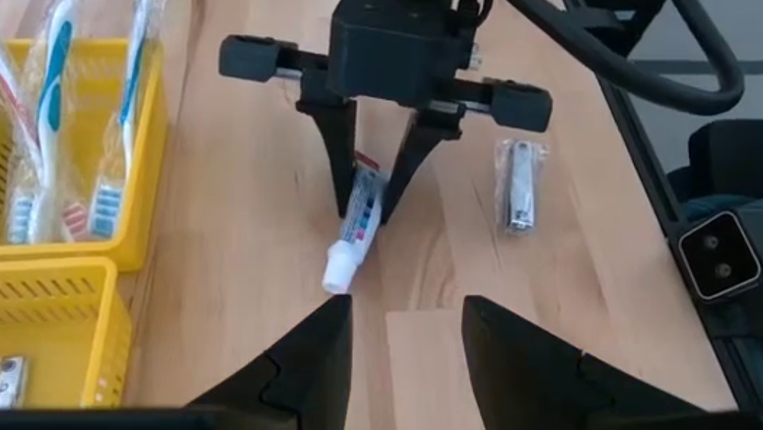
Q: Does the right side of the frame lie nearer to the toothbrush near 108,196 than the left side does?
A: no
Q: Suppose a fan blew on the toothbrush near 108,196 from the side that faces away from the centre of the picture. Which way would it get pushed, left or right?
A: right
